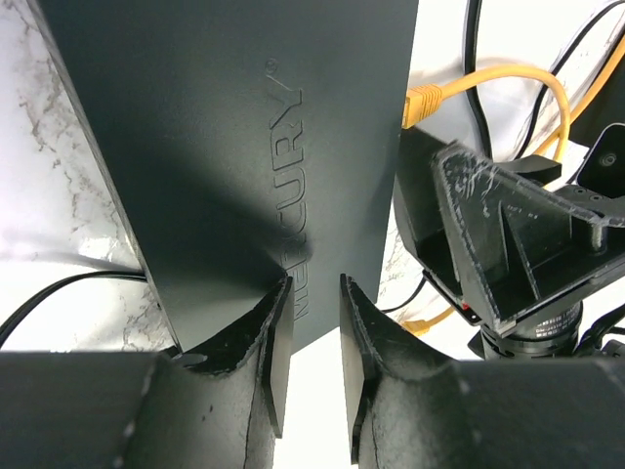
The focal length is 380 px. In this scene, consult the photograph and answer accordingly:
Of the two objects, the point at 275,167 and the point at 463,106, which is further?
the point at 463,106

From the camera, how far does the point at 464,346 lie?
50.5cm

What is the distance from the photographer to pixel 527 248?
0.558 ft

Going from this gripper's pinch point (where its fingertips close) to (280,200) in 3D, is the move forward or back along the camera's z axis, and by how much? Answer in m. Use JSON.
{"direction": "back", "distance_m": 0.024}

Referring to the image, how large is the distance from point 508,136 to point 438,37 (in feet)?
0.39

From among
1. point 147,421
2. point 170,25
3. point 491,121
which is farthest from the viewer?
point 491,121

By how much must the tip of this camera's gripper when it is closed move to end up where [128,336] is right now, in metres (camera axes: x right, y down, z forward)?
(-0.074, 0.022, 0.003)

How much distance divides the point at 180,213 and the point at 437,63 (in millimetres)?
137

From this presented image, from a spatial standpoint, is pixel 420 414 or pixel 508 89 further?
pixel 508 89

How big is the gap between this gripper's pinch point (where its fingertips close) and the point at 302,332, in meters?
0.04

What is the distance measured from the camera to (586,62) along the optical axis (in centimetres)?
26.8

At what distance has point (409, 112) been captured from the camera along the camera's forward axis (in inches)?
6.12

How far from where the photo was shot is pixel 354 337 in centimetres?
9.6

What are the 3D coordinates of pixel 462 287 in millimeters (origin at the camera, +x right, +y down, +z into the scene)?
(66, 24, 176)

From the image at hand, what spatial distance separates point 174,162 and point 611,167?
24.5cm

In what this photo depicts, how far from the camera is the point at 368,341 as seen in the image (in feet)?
0.28

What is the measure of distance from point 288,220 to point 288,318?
0.04m

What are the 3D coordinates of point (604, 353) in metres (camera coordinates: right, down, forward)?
(0.161, 0.066, 0.213)

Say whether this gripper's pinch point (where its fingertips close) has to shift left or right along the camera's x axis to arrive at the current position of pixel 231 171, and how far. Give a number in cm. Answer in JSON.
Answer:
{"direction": "left", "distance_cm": 2.3}

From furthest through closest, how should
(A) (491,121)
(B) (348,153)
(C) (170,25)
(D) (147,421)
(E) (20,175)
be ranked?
(A) (491,121) > (B) (348,153) > (E) (20,175) > (C) (170,25) > (D) (147,421)

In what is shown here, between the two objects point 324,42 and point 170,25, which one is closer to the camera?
point 170,25

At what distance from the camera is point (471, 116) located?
217mm

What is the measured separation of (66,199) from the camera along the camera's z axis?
0.11 metres

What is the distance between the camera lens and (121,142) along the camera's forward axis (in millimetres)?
86

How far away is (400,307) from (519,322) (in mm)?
133

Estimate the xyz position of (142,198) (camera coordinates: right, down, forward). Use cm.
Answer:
(-4.4, -0.9, 9.6)
